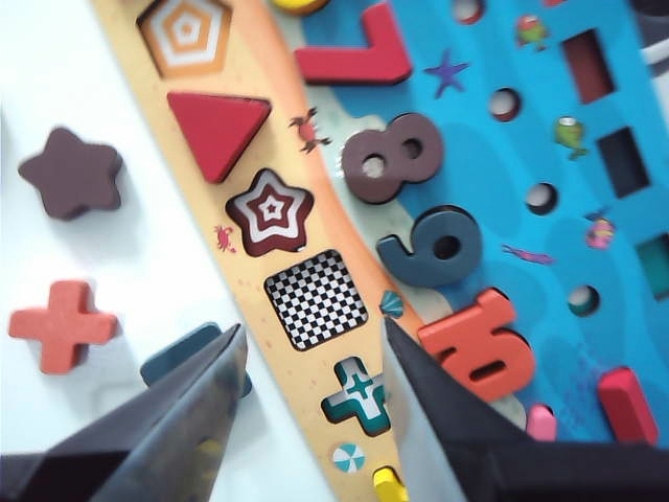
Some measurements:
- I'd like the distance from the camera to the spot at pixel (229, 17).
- Approx. 186 mm
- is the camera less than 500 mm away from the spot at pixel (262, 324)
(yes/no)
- Yes
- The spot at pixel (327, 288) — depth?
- Approx. 200 mm
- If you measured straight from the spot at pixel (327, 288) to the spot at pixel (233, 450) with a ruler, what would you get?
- Approx. 82 mm
